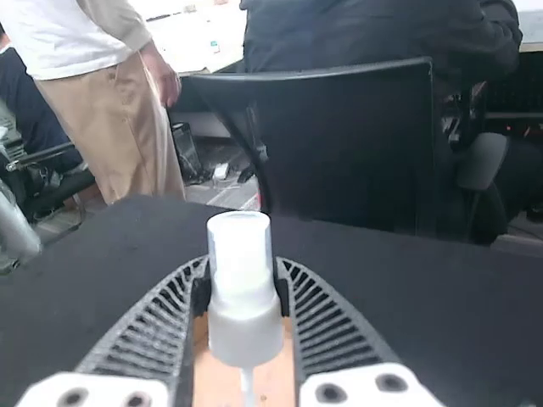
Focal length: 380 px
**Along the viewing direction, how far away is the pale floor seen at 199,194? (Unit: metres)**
1.940

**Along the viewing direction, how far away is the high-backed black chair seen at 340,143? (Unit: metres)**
0.611

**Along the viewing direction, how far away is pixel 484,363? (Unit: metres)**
0.301

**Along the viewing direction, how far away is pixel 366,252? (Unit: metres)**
0.426

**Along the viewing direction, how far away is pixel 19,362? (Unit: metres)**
0.404

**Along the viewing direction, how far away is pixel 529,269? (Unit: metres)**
0.361

